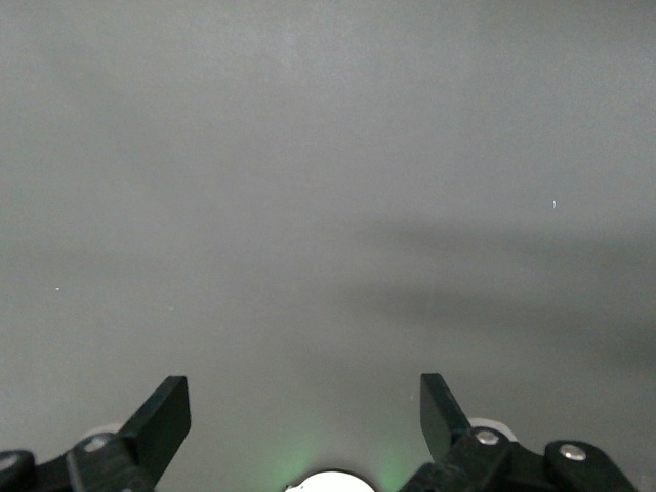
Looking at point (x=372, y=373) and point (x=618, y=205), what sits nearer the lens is point (x=618, y=205).
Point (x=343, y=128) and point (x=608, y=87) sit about 299 mm from each other.
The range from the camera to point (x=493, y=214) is 496 mm.
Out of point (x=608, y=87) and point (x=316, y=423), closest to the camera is point (x=608, y=87).
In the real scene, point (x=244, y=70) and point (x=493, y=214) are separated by 355 mm, point to point.
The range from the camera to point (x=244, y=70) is 481 mm.
